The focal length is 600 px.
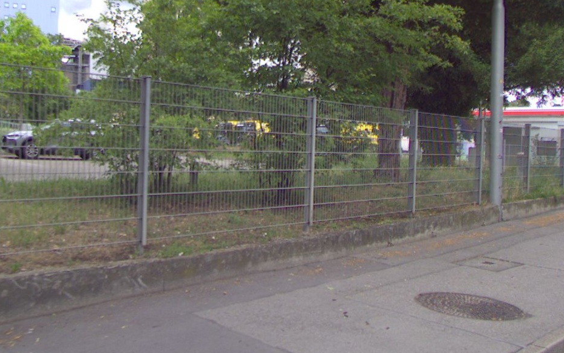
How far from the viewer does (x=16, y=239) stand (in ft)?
17.0

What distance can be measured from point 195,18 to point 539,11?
7255 millimetres

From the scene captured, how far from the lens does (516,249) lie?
8673mm

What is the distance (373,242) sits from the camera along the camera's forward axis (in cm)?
799

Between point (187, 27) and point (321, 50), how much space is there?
2.09 meters

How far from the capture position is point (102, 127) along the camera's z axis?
752 cm

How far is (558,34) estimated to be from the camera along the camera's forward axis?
18310mm

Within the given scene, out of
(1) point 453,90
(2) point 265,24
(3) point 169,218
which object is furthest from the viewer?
(1) point 453,90

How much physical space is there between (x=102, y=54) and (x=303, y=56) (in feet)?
10.5

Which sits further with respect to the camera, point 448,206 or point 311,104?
point 448,206

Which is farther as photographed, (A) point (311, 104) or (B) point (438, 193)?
(B) point (438, 193)

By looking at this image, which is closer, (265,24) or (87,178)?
(265,24)

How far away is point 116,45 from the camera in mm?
7999

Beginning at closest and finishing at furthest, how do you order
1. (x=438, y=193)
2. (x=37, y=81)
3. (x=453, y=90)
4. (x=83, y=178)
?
(x=83, y=178) < (x=438, y=193) < (x=453, y=90) < (x=37, y=81)

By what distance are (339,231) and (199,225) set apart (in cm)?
177

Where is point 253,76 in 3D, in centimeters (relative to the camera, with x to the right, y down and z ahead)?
(-48, -158, 987)

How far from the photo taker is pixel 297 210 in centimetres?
829

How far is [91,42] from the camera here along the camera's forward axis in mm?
7831

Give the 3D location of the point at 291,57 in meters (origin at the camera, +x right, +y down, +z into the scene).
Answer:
(0.13, -1.75, 9.27)

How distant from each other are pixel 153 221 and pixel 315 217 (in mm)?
1939

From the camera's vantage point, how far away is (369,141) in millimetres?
9367

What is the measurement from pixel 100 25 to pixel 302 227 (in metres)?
4.61

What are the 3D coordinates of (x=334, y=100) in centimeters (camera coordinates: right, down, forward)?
(67, -97, 813)
